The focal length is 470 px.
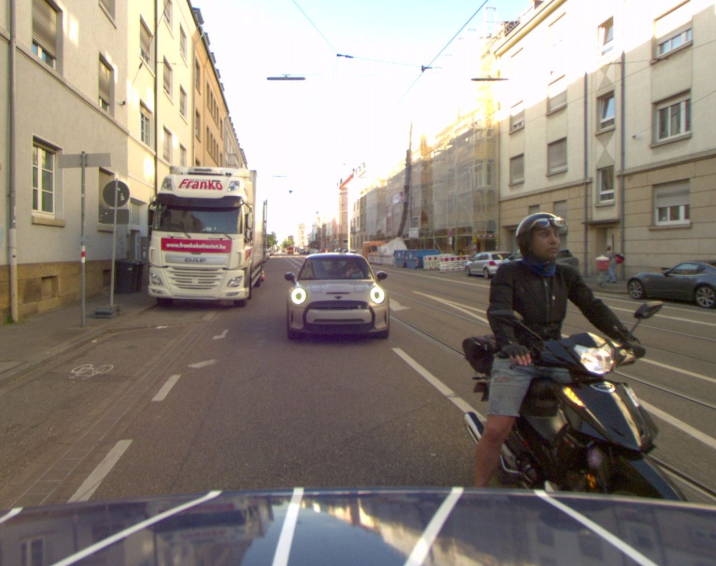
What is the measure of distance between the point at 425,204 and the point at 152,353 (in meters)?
41.3

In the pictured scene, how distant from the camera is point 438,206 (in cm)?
3852

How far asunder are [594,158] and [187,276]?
66.6 feet

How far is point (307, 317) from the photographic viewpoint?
7308 mm

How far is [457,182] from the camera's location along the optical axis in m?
34.6

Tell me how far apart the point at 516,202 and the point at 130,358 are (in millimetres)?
27561

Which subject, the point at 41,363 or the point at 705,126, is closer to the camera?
the point at 41,363

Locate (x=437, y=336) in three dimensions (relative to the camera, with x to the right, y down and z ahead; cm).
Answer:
(136, 95, 894)

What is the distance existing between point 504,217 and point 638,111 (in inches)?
469

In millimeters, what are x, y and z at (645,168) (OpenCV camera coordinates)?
(11236, -4662, 20176)

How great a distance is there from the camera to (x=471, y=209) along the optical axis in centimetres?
3223

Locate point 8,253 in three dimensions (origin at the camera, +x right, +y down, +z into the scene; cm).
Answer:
(-671, -54, 814)

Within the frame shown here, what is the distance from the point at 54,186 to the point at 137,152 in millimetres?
6523

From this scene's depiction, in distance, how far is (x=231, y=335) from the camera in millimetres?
8896

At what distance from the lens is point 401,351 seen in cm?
768

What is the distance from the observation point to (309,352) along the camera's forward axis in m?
7.59

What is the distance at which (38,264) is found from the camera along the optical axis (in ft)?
31.0

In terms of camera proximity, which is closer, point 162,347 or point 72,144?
point 162,347

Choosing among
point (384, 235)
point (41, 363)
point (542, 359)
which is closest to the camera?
point (542, 359)

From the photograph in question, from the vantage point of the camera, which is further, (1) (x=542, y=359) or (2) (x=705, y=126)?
(2) (x=705, y=126)

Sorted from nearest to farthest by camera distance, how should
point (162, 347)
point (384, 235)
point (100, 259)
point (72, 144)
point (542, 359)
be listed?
point (542, 359) → point (162, 347) → point (72, 144) → point (100, 259) → point (384, 235)

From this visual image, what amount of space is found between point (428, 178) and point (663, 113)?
27.2 m

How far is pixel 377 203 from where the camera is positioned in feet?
201
